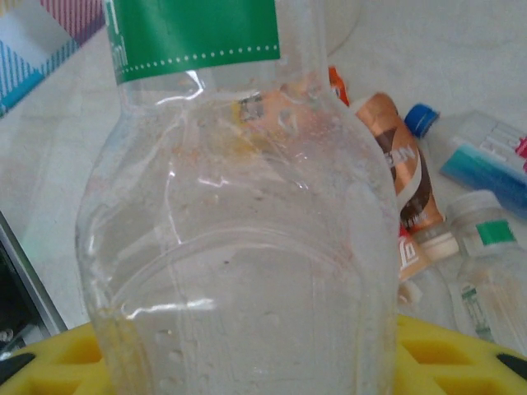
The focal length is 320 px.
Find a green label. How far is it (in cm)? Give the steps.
Location: (492, 232)
Opposite edges: (494, 221), (497, 243)
Size in the image = sqrt((497 - 494)^2 + (243 - 221)^2) = 22 px
Actual size: about 1.7 cm
Depth = focal length * actual size / size in the image = 320 * 1.7 / 22 = 24.7 cm
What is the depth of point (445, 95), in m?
0.36
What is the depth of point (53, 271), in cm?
39.9
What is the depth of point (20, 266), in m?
0.41
